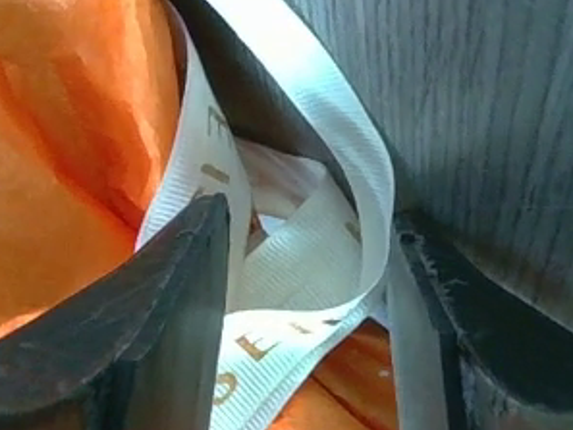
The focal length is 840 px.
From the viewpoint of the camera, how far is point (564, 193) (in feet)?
0.337

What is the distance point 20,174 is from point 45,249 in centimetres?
1.3

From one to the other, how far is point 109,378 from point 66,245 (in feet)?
0.242

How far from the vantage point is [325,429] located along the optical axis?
0.158 meters

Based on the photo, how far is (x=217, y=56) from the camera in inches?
6.35

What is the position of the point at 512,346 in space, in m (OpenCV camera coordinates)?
(0.022, 0.013, 0.083)

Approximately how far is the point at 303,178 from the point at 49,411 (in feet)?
0.369

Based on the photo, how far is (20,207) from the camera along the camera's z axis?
137 millimetres

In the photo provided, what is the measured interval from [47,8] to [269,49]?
40 mm

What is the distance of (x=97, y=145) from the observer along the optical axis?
0.152m

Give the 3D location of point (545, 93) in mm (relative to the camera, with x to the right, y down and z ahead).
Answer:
(29, -14, 91)

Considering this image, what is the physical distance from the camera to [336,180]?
16.0 centimetres

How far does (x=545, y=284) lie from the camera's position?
0.125 meters

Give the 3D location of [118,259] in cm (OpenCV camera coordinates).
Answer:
(-3.0, 0.7, 15.2)

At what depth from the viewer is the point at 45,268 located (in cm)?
14.0

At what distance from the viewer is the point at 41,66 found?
0.484 feet

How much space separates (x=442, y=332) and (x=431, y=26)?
0.038 meters
